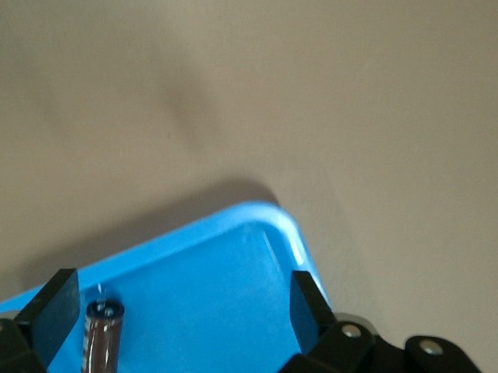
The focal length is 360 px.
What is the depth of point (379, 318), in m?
0.302
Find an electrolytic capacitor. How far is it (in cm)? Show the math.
Location: (104, 313)
Edges: (85, 334), (119, 337)
Span in the image = √((119 − 85)² + (337 − 334)²) = 34 px
Real span ≈ 2.6 cm
Depth = focal length × real span ÷ span in the image = 360 × 2.6 ÷ 34 = 27.5 cm
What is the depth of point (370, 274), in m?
0.296
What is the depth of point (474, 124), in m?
0.280
